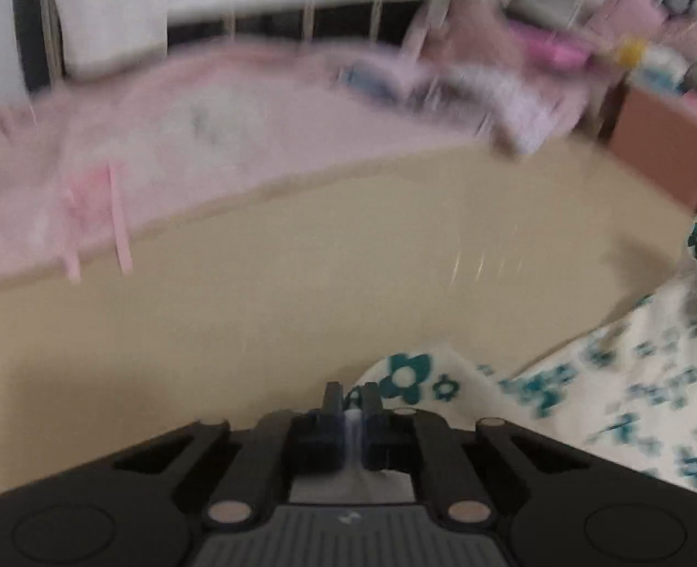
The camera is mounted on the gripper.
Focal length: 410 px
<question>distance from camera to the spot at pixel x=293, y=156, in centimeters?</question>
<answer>38.3 cm</answer>
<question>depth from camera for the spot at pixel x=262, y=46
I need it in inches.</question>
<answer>21.5 in</answer>
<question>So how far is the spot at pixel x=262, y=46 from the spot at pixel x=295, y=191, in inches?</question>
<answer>13.6 in</answer>
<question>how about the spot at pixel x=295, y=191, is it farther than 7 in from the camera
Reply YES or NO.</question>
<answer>YES</answer>
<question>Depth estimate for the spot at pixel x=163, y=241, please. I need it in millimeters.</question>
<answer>295 mm</answer>
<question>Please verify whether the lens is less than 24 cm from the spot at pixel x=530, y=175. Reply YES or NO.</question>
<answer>NO</answer>
